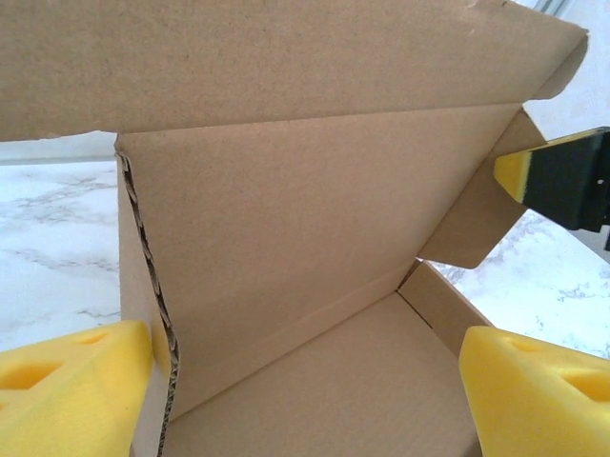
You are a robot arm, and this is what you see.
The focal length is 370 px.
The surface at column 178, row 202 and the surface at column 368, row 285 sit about 23 cm from each other.
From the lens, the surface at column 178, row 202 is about 10 cm away.
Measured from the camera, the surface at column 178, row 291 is 14 cm away.
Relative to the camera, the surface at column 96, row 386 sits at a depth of 7 cm.
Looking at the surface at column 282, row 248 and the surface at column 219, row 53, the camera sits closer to the surface at column 219, row 53.
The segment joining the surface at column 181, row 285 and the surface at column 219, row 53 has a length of 8 cm.
